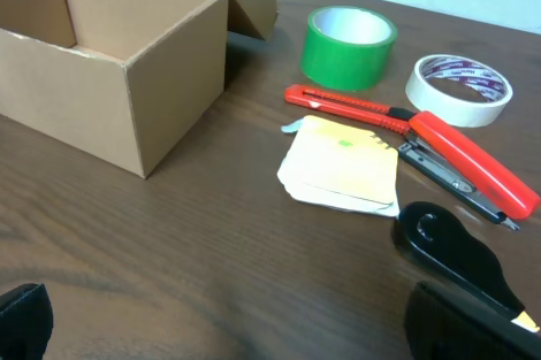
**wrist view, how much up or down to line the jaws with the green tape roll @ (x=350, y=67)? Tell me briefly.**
1.6 cm up in the tool frame.

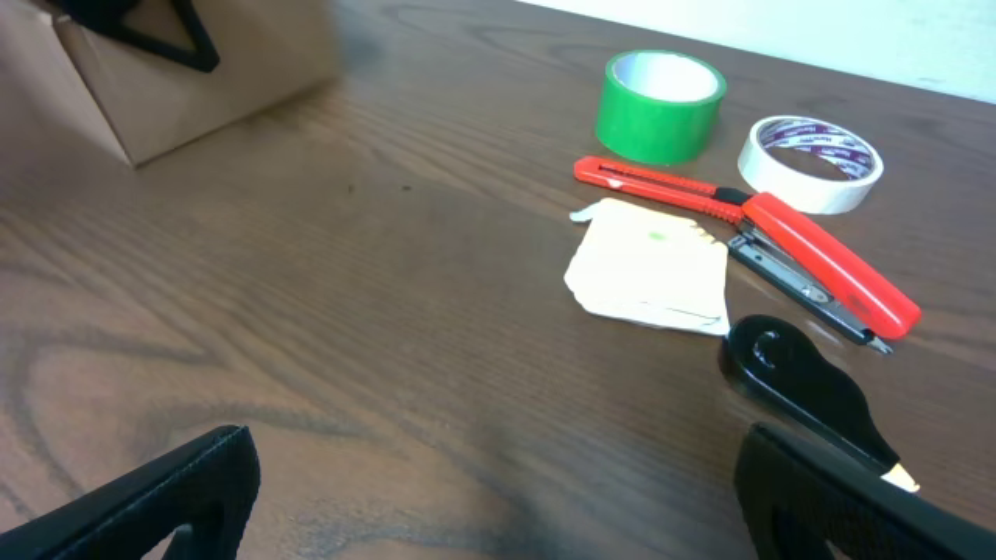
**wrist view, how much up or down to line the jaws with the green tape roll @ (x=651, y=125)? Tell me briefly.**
2.1 cm up in the tool frame.

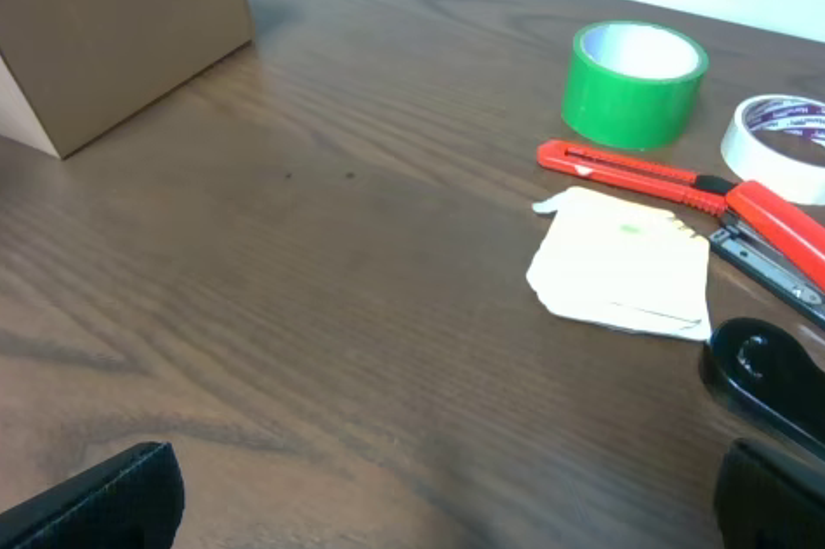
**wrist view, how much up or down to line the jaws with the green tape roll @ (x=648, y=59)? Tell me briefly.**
4.6 cm up in the tool frame.

